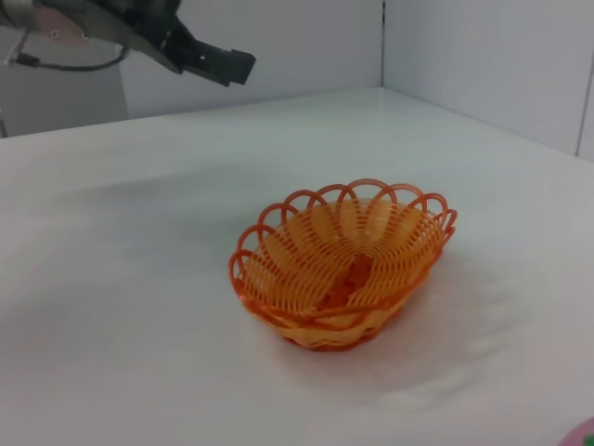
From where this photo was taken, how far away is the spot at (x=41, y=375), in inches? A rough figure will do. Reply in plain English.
I'd estimate 12 in.
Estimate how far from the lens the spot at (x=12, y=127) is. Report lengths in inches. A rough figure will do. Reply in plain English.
It's 36 in away.
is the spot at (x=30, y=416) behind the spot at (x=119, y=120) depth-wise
No
